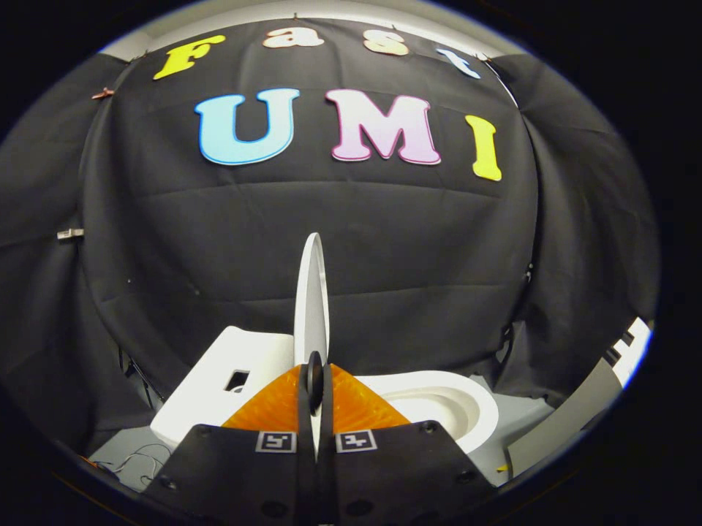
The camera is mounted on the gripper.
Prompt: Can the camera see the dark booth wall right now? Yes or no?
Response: Yes

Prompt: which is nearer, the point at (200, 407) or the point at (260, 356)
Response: The point at (200, 407)

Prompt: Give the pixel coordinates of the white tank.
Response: (216, 387)

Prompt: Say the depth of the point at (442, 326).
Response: 879 millimetres

